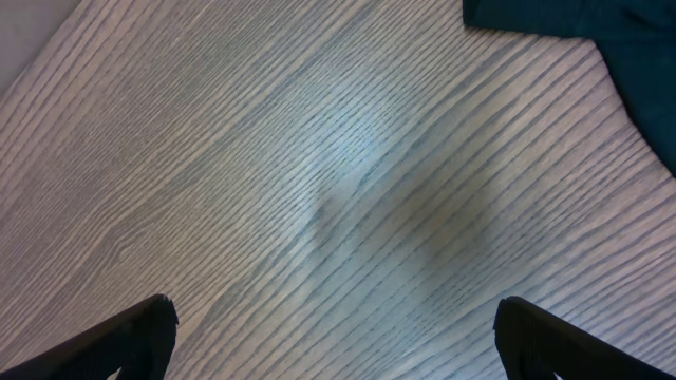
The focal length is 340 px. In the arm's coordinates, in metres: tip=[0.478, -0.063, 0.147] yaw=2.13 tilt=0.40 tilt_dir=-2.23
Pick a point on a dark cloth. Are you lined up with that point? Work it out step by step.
Dark cloth: at (630, 25)
Where the gripper would land: (366, 225)
Error right in the picture ≈ 0.159 m
Error up in the picture ≈ 0.130 m
Picture right, in the arm's axes = (cos(yaw), sin(yaw)) = (cos(2.13), sin(2.13)) = (-0.531, 0.848)
Picture up, in the arm's axes = (-sin(yaw), cos(yaw)) = (-0.848, -0.531)
Move = error right · picture right + error up · picture up = 0.159 · (-0.531, 0.848) + 0.130 · (-0.848, -0.531) = (-0.195, 0.066) m
Target = tip + move = (0.478, -0.063) + (-0.195, 0.066) = (0.283, 0.003) m
Length of the move = √((-0.195)² + 0.066²) = 0.206 m
Lined up (within 0.02 m)? 0.206 ≥ 0.02, so no
